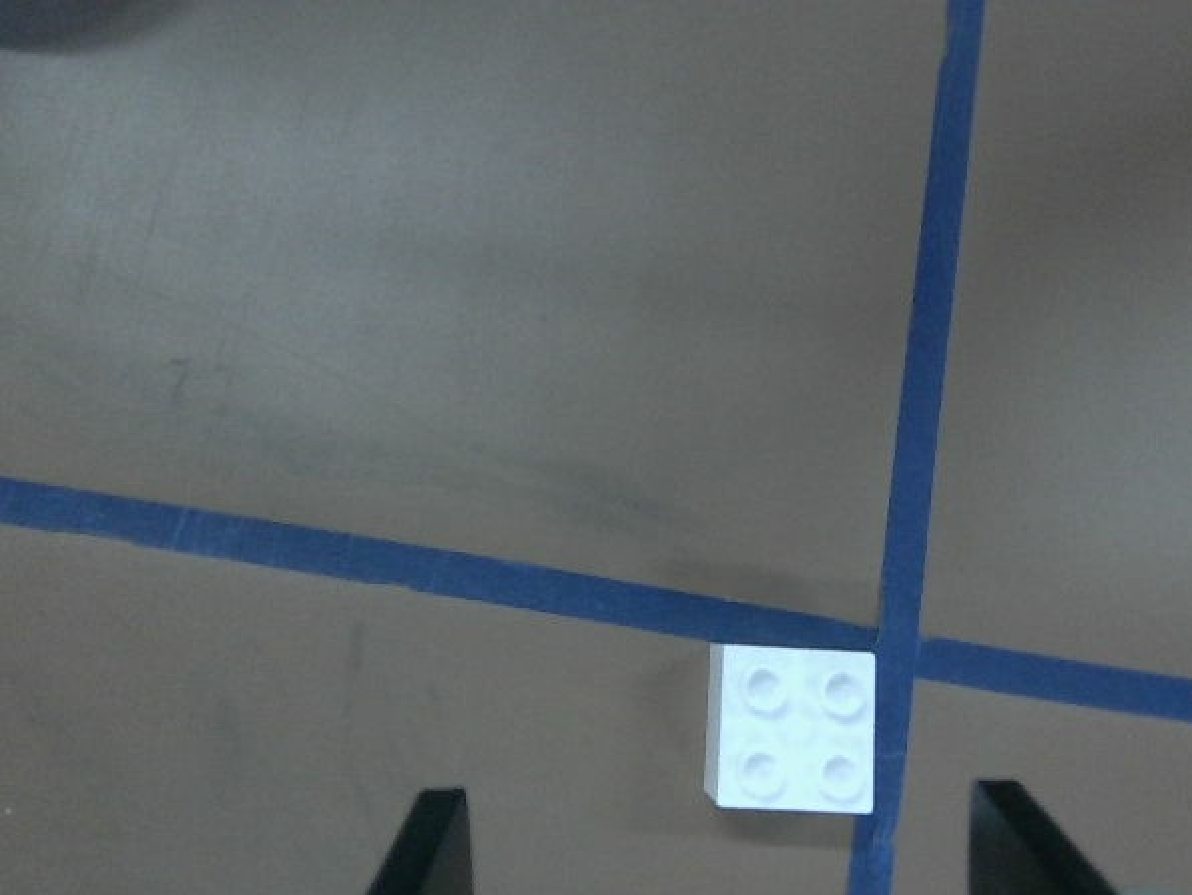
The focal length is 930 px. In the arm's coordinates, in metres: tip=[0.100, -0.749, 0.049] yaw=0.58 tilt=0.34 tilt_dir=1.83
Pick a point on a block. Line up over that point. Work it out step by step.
Block: pixel (791, 711)
Where the gripper would land: (680, 788)
Error right in the image ≈ 0.021 m
Error up in the image ≈ 0.016 m
Image right, in the arm's axes = (cos(yaw), sin(yaw)) = (cos(0.58), sin(0.58)) = (0.836, 0.548)
Image up, in the arm's axes = (-sin(yaw), cos(yaw)) = (-0.548, 0.836)
Move = error right · image right + error up · image up = 0.021 · (0.836, 0.548) + 0.016 · (-0.548, 0.836) = (0.009, 0.025) m
New position = tip + move = (0.100, -0.749) + (0.009, 0.025) = (0.109, -0.724) m
Length of the move = √(0.009² + 0.025²) = 0.027 m
Already lined up (within 0.02 m)? 0.027 ≥ 0.02, so no
